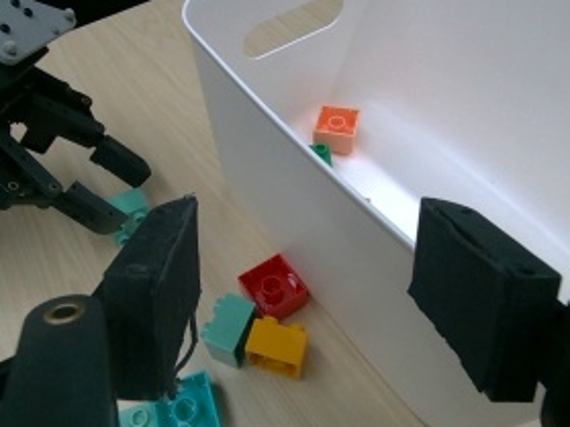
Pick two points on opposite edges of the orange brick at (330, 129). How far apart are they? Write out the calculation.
Actual span: about 3.1 cm
Edge pixels: (316, 127), (354, 133)
Apparent span = sqrt((354 - 316)^2 + (133 - 127)^2) = 38 px
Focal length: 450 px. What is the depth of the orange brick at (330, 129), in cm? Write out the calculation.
Distance from the camera = focal length * actual span / apparent span = 450 * 3.1 / 38 = 36.7 cm
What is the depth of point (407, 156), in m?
0.351
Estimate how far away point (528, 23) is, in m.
0.256
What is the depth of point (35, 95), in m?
0.279
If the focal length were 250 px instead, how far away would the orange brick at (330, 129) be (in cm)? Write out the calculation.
Distance from the camera = focal length * actual span / apparent span = 250 * 3.1 / 38 = 20.4 cm
